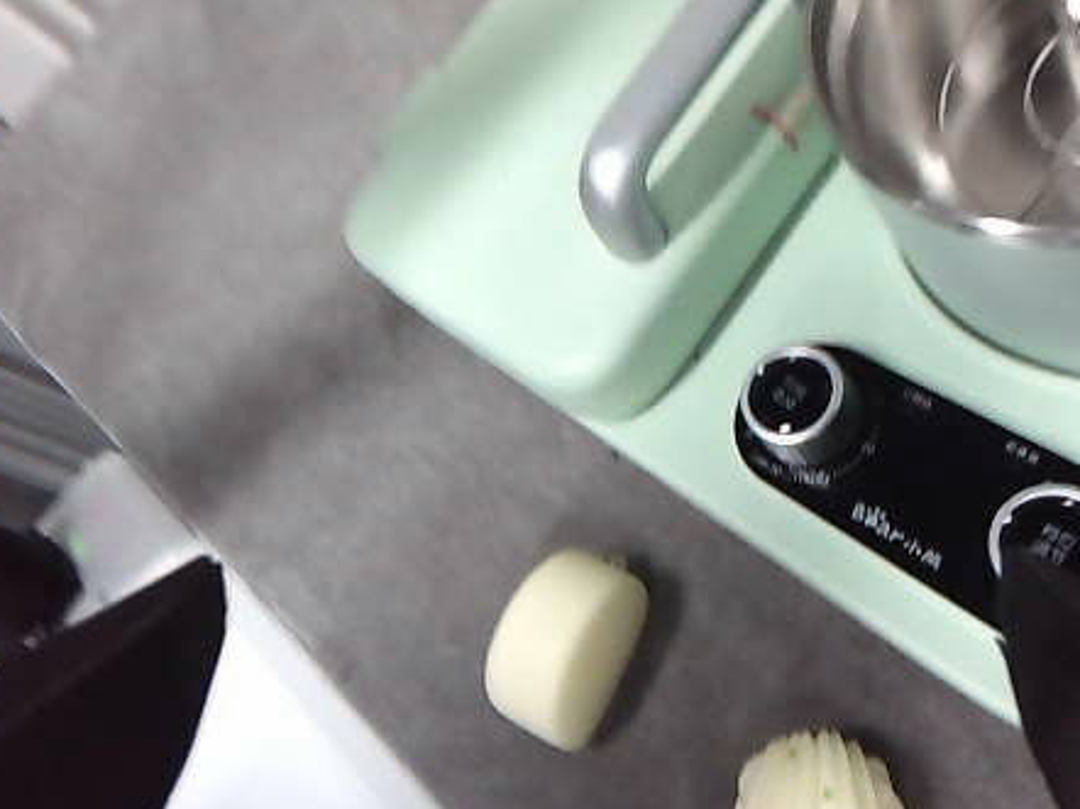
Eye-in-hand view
**10 cm of clearance, enough for the smooth cream roll located at <565, 648>? Answer yes or no.**
yes

**Give me the depth of the smooth cream roll located at <565, 648>. Answer in centimetres.**
36.8 cm

